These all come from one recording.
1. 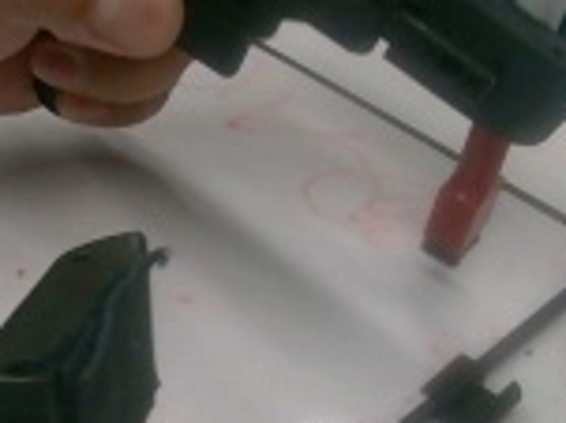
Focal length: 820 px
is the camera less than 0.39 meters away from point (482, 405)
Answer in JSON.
{"result": true}

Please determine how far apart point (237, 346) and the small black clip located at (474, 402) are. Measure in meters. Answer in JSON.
{"result_m": 0.061}

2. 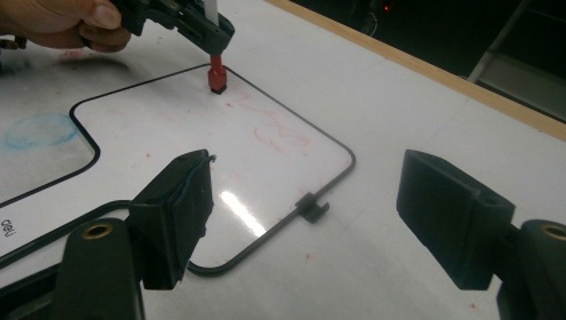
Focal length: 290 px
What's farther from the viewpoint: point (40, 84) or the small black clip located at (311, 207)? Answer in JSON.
{"result": "point (40, 84)"}

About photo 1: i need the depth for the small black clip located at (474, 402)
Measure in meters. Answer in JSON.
{"result_m": 0.192}

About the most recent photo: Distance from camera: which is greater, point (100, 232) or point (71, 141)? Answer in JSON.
{"result": "point (71, 141)"}

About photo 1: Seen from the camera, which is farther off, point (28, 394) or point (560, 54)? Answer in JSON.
{"result": "point (560, 54)"}

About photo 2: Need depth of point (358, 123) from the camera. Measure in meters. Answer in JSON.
{"result_m": 0.288}

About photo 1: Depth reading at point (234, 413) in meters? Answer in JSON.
{"result_m": 0.193}

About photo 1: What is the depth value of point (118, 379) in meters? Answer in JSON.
{"result_m": 0.085}

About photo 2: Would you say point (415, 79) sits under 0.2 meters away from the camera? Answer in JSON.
{"result": false}

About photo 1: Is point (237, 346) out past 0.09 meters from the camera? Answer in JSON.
{"result": true}

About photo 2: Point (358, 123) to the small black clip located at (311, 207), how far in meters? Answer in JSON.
{"result_m": 0.124}

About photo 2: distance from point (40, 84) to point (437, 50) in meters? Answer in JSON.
{"result_m": 1.745}

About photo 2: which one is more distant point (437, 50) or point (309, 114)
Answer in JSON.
{"result": "point (437, 50)"}

